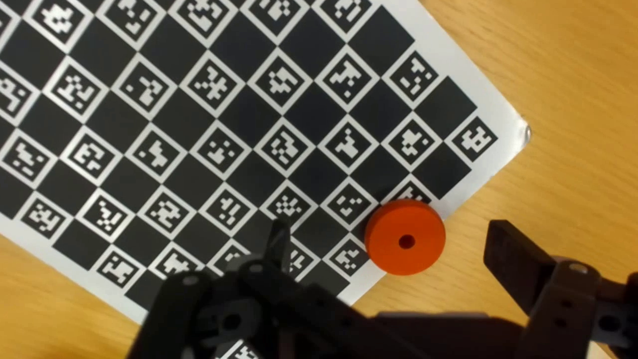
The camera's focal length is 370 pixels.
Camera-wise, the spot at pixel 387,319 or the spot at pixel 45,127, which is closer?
spot at pixel 387,319
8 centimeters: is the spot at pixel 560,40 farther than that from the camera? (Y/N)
Y.
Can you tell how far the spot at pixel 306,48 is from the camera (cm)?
15.0
